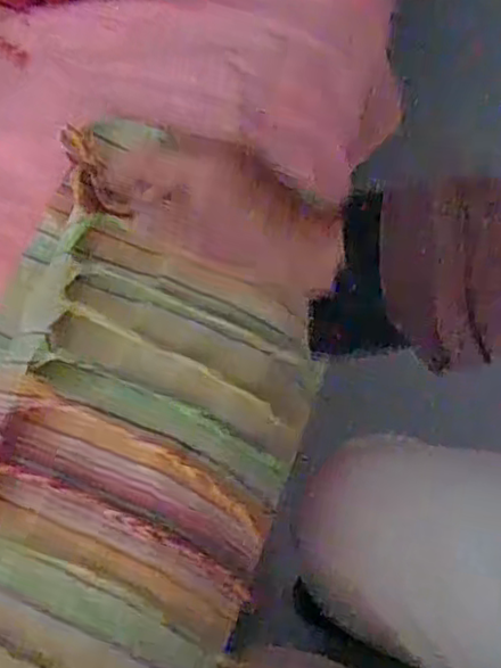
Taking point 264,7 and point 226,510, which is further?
point 264,7

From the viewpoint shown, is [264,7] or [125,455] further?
[264,7]

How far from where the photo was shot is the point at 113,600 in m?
0.402

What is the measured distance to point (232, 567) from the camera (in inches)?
17.24

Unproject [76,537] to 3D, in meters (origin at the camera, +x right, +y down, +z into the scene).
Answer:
(-0.094, 0.110, 0.410)

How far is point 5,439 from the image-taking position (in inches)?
16.81

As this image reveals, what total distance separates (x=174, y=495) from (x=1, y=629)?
4.51 inches

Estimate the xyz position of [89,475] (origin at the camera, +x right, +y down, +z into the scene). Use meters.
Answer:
(-0.091, 0.080, 0.428)

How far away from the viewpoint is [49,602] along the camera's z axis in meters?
0.393

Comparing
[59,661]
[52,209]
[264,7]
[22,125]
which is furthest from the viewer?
[264,7]

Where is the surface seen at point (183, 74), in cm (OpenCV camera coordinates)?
(-5.4, -20.9, 62.2)

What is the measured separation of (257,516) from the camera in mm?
456

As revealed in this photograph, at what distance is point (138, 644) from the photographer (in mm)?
399

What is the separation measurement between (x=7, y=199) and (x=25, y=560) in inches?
10.85

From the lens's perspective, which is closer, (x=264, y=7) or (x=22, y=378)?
(x=22, y=378)

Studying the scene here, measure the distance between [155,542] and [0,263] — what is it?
225 mm

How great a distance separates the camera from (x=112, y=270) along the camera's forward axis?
1.657ft

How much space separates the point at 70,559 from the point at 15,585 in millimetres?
31

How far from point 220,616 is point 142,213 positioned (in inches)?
10.43

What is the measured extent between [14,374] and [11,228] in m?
0.135

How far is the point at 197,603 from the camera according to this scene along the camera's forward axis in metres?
0.421

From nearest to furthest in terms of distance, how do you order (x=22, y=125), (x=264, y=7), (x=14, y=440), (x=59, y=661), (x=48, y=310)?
1. (x=59, y=661)
2. (x=14, y=440)
3. (x=48, y=310)
4. (x=22, y=125)
5. (x=264, y=7)

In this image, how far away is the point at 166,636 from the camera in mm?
407
